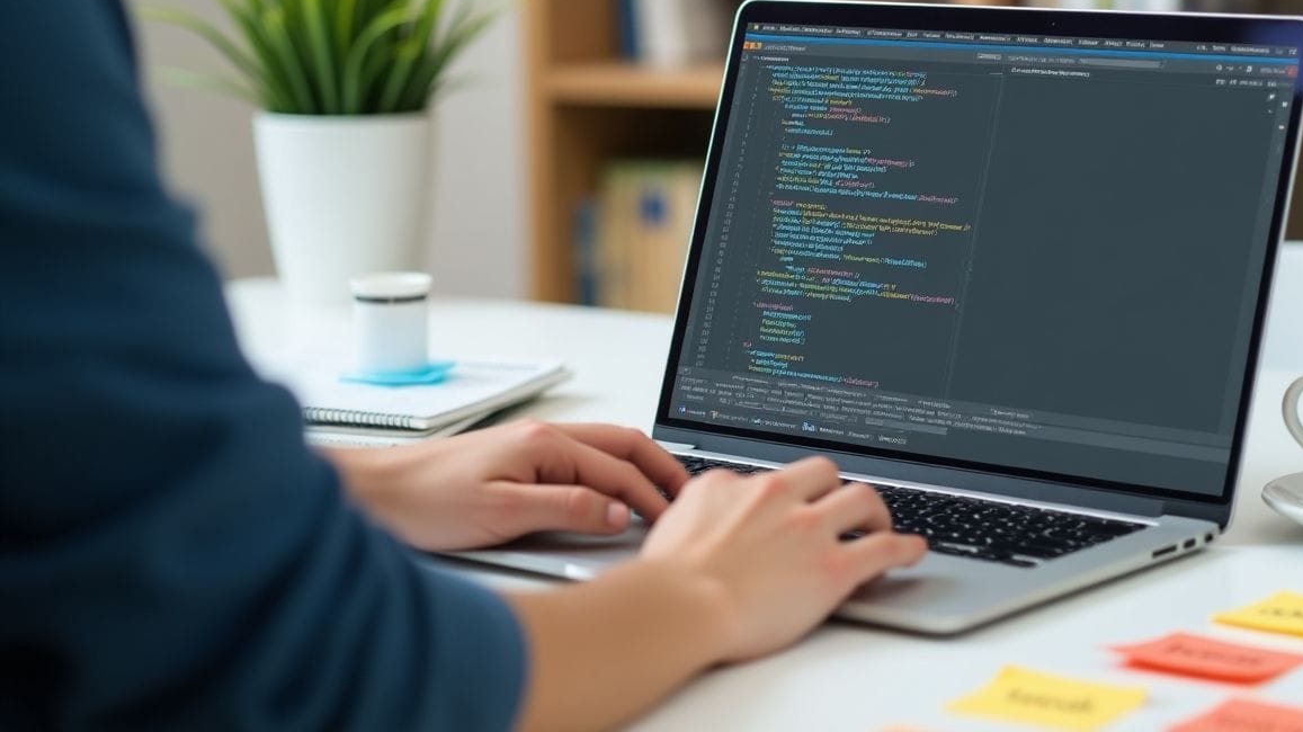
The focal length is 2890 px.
<question>What's the physical length of the laptop keyboard at pixel (973,521)? Roughly is fine. Answer in a sentence.</question>
<answer>I'd say 0.2 meters.</answer>
<question>How far is the book at pixel (421,399) from me, looking through this camera? Roughly is fine. Tell me briefly.</question>
<answer>About 1.7 meters from the camera.</answer>
<question>Find the depth of the sticky note at pixel (1210,658). Roughly is fine. Tell me briefly.</question>
<answer>Maybe 1.2 meters.</answer>
<question>From this vantage point, how far off is the laptop keyboard at pixel (973,521)? Roughly is fine. Answer in a sentence.</question>
<answer>The camera is 1.4 meters from the laptop keyboard at pixel (973,521).</answer>
